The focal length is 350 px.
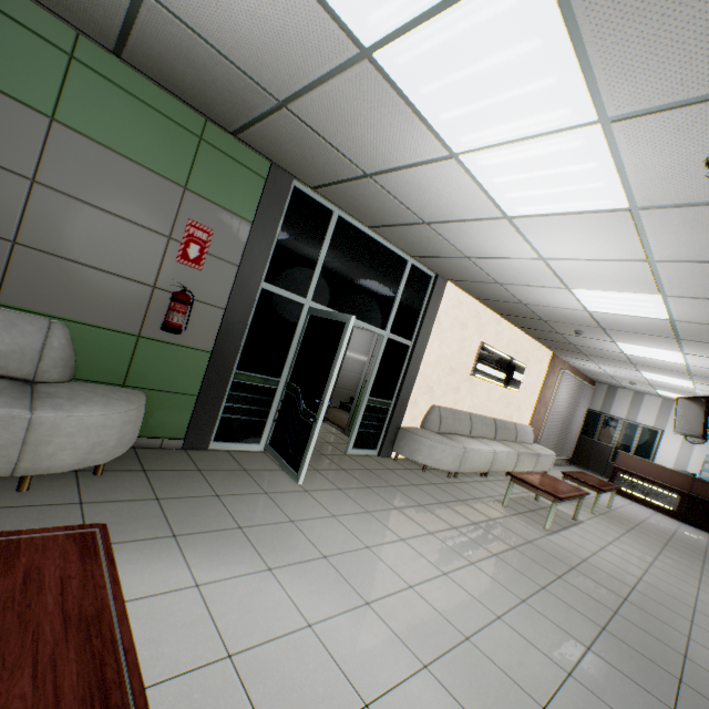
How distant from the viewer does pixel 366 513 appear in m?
3.78

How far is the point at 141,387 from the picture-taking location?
3.54m

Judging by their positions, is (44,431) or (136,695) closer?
(136,695)

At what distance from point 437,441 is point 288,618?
429 cm

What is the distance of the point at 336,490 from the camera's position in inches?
163

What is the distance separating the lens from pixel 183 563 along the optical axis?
225cm

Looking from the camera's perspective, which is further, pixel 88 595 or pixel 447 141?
pixel 447 141

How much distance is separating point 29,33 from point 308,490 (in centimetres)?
444

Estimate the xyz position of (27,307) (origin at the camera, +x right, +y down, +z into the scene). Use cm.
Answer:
(-265, -38, 288)

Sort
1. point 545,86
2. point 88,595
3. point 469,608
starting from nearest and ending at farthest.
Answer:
point 88,595, point 545,86, point 469,608

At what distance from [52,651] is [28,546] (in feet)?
1.69

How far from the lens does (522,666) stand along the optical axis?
7.55ft

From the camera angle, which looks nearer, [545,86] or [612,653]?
[545,86]

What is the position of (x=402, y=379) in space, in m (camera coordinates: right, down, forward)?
(0.83, 0.43, 6.14)

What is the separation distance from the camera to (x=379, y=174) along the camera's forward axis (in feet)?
11.2

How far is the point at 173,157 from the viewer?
3.30m

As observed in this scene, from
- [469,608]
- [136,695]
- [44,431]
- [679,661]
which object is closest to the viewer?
[136,695]

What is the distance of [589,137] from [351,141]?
174 cm

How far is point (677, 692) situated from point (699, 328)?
13.7ft

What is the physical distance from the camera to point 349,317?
3936mm

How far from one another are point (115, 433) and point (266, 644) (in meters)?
1.94

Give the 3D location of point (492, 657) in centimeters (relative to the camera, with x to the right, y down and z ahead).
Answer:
(89, 196, 229)

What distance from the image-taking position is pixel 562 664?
244cm
